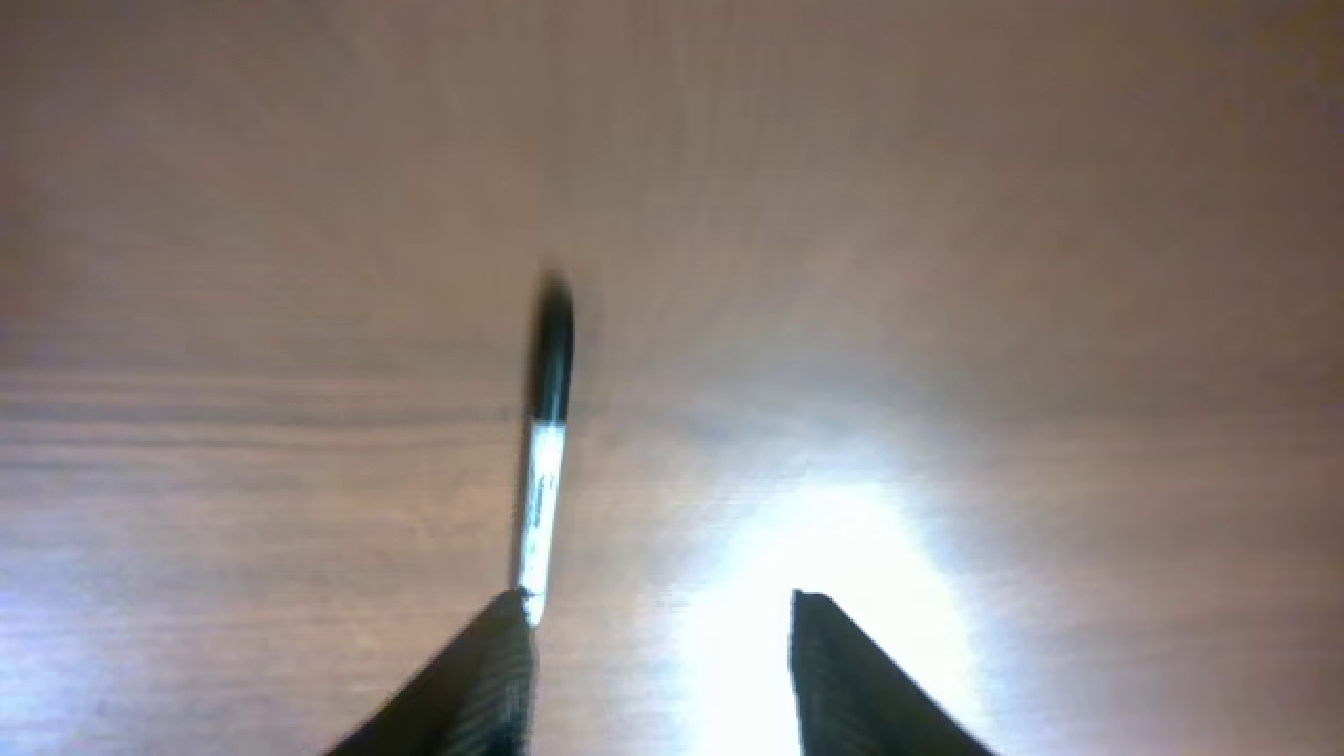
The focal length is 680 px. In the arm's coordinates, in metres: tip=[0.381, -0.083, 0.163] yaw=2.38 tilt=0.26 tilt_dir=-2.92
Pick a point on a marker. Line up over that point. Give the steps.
Marker: pixel (557, 305)
Where the gripper would land: (602, 375)
Gap right in the image ≈ -0.016 m
Gap up in the image ≈ 0.026 m
Image right, in the arm's axes = (cos(yaw), sin(yaw)) = (cos(2.38), sin(2.38)) = (-0.724, 0.690)
Image up, in the arm's axes = (-sin(yaw), cos(yaw)) = (-0.690, -0.724)
Move = gap right · image right + gap up · image up = -0.016 · (-0.724, 0.690) + 0.026 · (-0.690, -0.724) = (-0.006, -0.030) m
New position = tip + move = (0.381, -0.083) + (-0.006, -0.030) = (0.375, -0.113) m
Length of the move = √((-0.006)² + (-0.030)²) = 0.031 m
Already lined up (within 0.02 m)? 0.031 ≥ 0.02, so no
